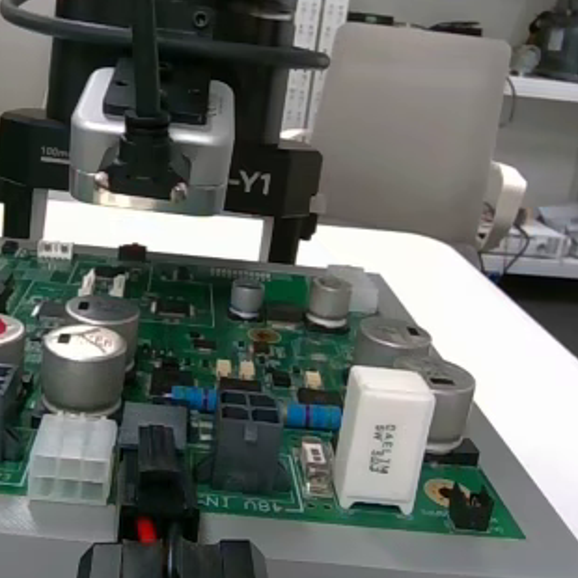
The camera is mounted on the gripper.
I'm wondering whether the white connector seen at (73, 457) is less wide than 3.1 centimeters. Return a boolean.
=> true
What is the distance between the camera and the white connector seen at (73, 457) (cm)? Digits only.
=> 13
